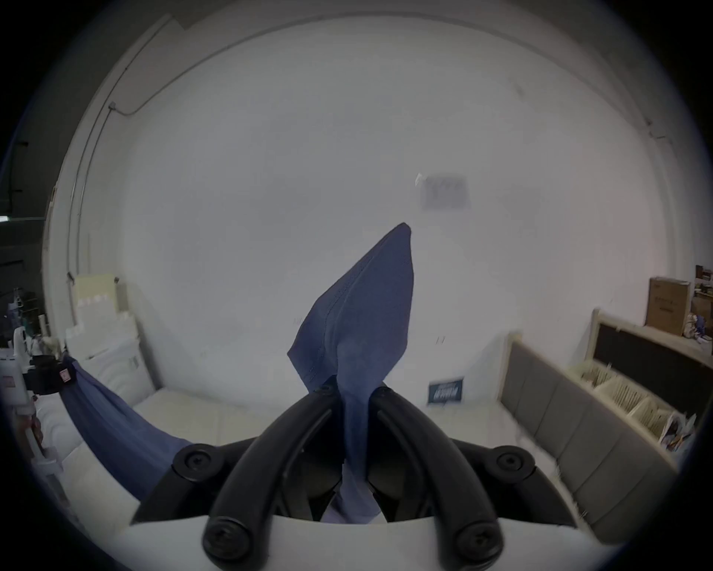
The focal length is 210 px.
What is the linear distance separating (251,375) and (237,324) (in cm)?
27.7

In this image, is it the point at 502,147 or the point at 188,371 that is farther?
the point at 188,371

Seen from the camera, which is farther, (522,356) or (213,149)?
(213,149)

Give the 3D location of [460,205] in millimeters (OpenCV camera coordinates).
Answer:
(432, -335, 769)

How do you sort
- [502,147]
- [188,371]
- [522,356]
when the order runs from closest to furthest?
[522,356] → [502,147] → [188,371]

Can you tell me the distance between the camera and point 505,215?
0.755 m

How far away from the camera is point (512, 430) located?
1.701 feet

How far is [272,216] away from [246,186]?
226 mm

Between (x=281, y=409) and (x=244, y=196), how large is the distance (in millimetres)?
1050

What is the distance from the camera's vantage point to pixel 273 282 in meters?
0.873

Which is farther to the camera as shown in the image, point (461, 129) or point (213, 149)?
point (213, 149)

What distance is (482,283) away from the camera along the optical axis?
2.621 feet

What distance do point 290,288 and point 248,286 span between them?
21.8 centimetres

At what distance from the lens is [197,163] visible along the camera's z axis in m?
0.842

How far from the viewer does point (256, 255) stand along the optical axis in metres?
0.868

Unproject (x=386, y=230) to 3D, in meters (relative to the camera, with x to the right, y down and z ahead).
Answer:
(0.117, -0.219, 0.807)

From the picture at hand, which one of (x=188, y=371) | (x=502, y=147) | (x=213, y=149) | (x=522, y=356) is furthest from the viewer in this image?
(x=188, y=371)

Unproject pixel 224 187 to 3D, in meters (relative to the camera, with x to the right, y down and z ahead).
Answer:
(-0.660, -0.493, 0.845)

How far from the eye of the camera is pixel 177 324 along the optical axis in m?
0.973

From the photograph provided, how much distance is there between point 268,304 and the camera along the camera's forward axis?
2.908 feet

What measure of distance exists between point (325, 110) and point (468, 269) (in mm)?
979

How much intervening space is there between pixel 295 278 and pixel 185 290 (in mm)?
711

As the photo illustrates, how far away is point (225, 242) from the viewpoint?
2.871 ft
